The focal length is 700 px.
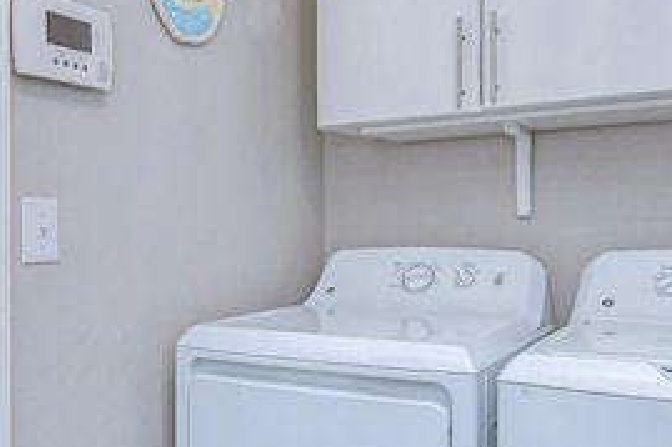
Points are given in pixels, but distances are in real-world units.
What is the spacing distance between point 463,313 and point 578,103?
0.59 metres

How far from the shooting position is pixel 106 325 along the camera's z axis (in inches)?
61.1

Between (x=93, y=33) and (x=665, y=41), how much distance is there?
1.24 m

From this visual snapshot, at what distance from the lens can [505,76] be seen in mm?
1718

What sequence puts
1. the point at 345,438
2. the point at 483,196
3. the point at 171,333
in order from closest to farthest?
1. the point at 345,438
2. the point at 171,333
3. the point at 483,196

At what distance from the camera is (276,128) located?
7.01 ft

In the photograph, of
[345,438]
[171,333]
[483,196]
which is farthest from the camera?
[483,196]

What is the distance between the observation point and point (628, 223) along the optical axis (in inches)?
74.5

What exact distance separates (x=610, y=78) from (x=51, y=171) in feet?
4.05

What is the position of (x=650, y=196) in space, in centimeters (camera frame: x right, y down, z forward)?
(84, -7, 187)

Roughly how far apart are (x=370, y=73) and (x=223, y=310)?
2.48 ft

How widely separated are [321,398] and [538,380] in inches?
17.0

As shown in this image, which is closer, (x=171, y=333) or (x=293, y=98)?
(x=171, y=333)

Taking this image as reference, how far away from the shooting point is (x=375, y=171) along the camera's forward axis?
229 cm

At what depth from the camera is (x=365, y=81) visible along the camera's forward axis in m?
1.91

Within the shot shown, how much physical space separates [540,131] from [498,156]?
15 centimetres

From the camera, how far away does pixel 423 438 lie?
1315 millimetres

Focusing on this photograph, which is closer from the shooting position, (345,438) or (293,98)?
(345,438)

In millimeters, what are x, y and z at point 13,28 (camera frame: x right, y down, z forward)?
(-611, -370, 1333)

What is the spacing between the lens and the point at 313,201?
234cm

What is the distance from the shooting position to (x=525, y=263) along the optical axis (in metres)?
1.81

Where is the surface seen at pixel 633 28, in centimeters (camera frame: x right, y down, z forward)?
(66, -44, 157)
